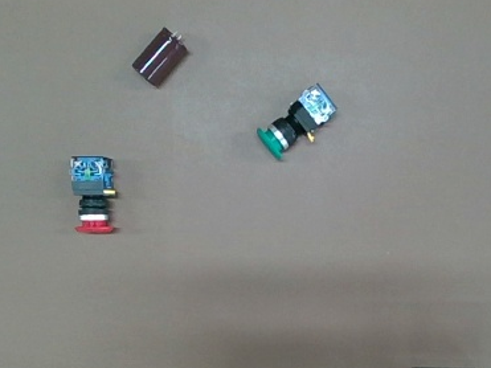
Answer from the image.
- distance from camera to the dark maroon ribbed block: 50.7 cm
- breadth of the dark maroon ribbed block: 3.1 cm
